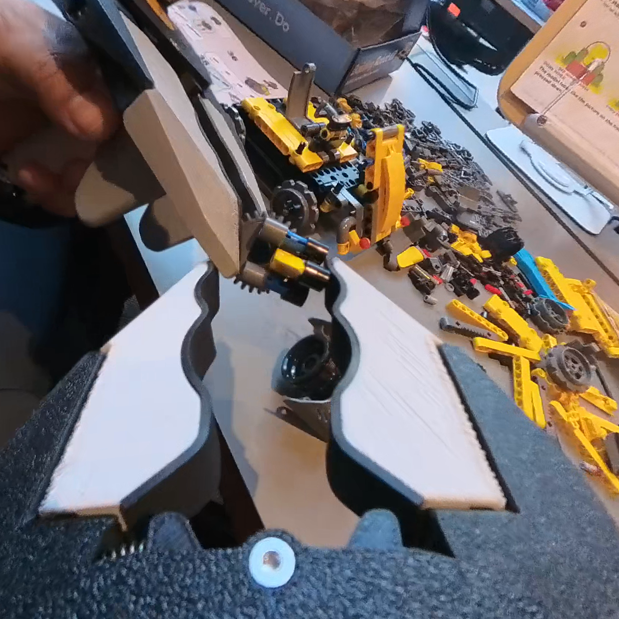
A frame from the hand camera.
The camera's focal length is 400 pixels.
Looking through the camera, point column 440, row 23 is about 90.8in away.
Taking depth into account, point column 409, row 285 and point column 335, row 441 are 10.7in apart.
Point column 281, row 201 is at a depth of 10.9in.
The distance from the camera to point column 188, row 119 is 5.3in.
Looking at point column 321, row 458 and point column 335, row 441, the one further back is point column 321, row 458.
